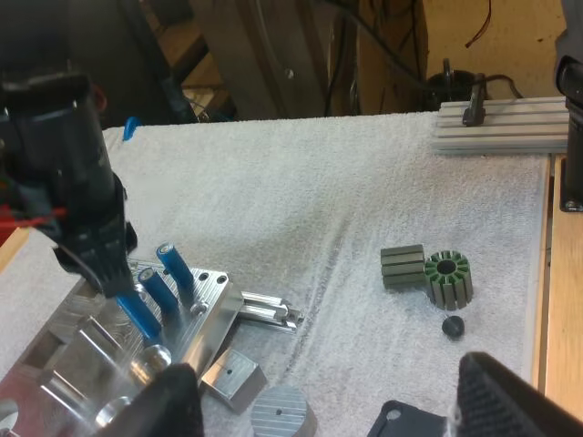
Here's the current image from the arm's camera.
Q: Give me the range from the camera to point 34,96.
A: Around 32.2 centimeters.
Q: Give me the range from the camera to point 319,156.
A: Around 73.4 centimeters.
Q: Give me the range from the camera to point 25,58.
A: Around 32.2 centimeters.
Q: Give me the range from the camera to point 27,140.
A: Around 32.4 centimeters.
